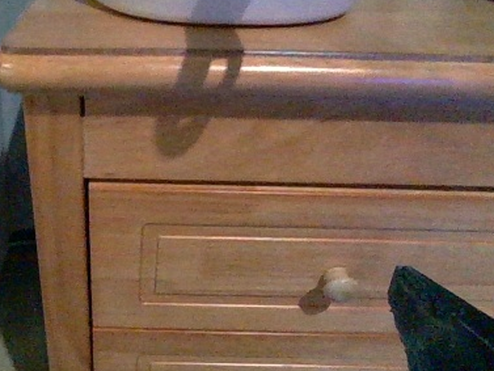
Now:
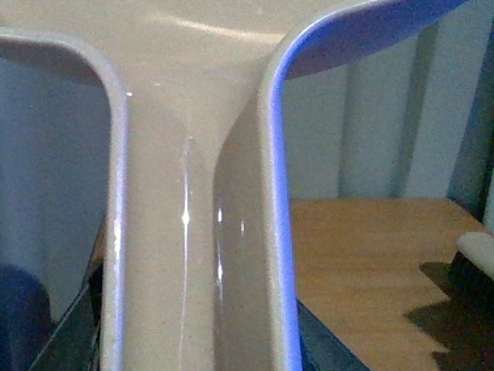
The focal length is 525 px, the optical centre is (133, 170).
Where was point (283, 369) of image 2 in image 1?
moved
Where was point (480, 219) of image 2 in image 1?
hidden
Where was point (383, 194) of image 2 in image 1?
hidden
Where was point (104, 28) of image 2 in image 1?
out of view
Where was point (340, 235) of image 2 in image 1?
hidden
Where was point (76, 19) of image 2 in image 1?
out of view
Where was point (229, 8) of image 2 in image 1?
out of view
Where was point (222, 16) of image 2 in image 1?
out of view
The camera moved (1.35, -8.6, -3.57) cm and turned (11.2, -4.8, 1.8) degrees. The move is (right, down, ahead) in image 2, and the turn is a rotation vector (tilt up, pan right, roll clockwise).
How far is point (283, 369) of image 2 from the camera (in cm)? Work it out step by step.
Same point in image 1: it moved, so can't triangulate
Depth by eye ≈ 6.9 cm
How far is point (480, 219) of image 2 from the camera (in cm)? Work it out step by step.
Same point in image 1: hidden, so can't triangulate
Depth by eye ≈ 72.2 cm
